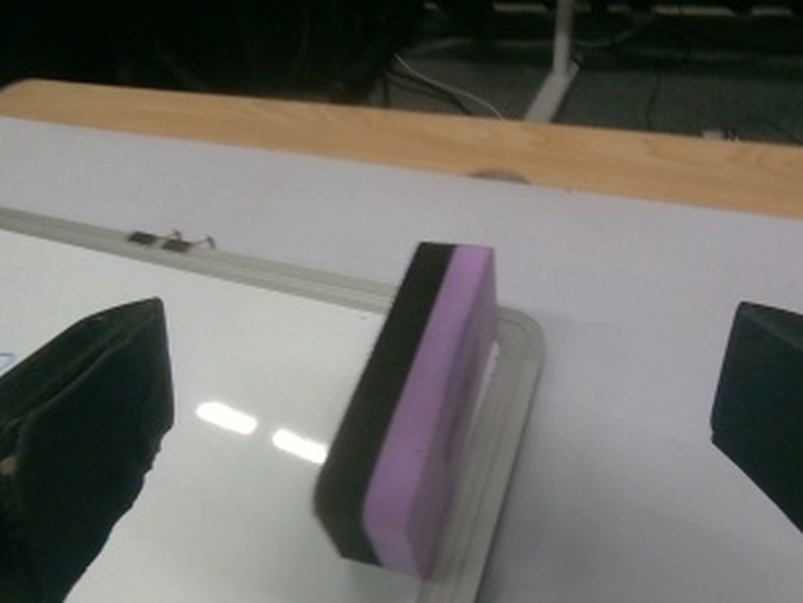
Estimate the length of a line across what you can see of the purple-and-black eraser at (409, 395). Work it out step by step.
True size ≈ 10.9 cm
Edge pixels: (365, 563), (450, 244)
Apparent size = √((450 - 365)² + (563 - 244)²) = 330 px
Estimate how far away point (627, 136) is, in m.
0.378
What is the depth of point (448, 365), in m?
0.173
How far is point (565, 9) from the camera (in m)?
1.485
